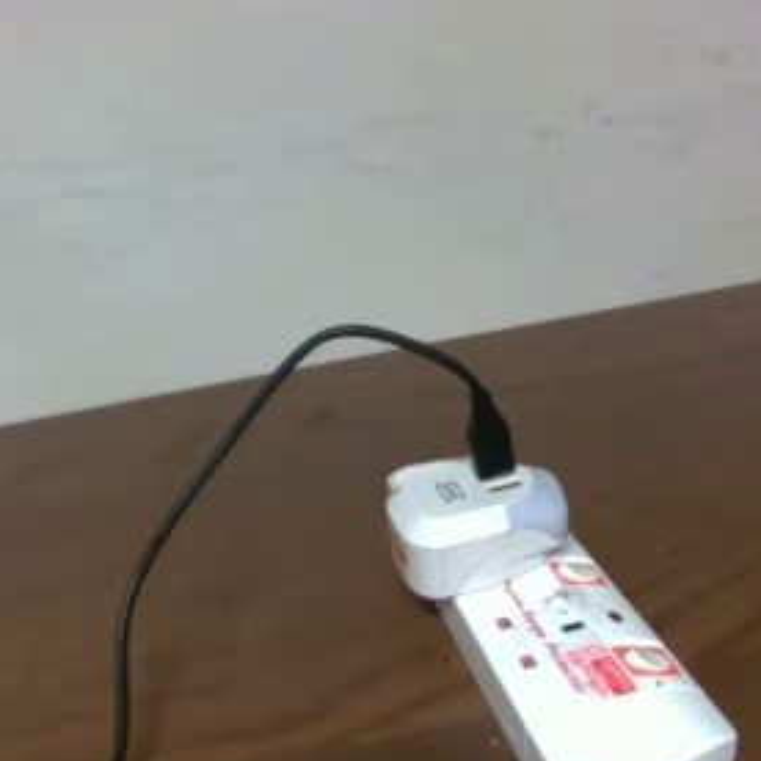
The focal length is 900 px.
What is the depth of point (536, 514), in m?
0.35
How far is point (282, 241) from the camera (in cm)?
58.4
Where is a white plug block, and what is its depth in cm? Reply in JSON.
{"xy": [619, 734], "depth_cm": 28.1}
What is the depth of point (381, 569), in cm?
41.3
